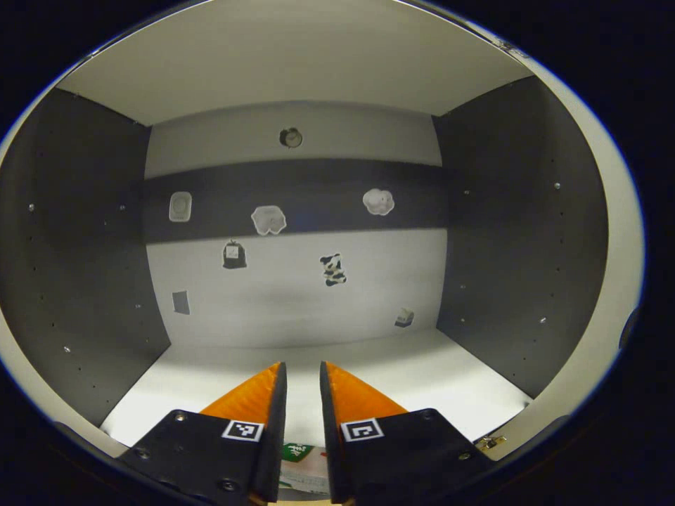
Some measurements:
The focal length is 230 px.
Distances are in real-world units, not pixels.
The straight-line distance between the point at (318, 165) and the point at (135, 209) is 28.5cm.
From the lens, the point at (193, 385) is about 20.4cm away.
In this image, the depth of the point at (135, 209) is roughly 22.5cm.
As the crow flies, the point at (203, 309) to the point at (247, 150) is 28.0cm.
